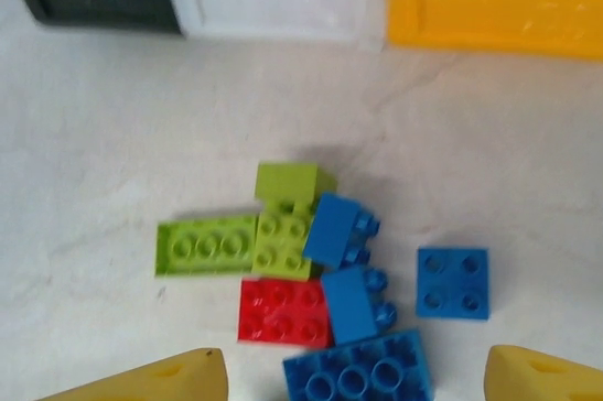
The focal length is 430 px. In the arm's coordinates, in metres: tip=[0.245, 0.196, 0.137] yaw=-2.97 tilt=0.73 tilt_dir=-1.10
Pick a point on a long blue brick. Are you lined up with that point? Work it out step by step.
Long blue brick: at (355, 379)
Where the gripper would land, going straight down: (415, 337)
Offset right in the image ≈ -0.029 m
Offset up in the image ≈ -0.018 m
Image right, in the arm's axes = (cos(yaw), sin(yaw)) = (cos(-2.97), sin(-2.97)) = (-0.985, -0.171)
Image up, in the arm's axes = (-sin(yaw), cos(yaw)) = (0.171, -0.985)
Move = offset right × image right + offset up × image up = -0.029 × (-0.985, -0.171) + (-0.018) × (0.171, -0.985) = (0.025, 0.023) m
Target = tip + move = (0.245, 0.196) + (0.025, 0.023) = (0.270, 0.219) m
Length of the move = √(0.025² + 0.023²) = 0.034 m
Lined up (within 0.02 m)? 0.034 ≥ 0.02, so no
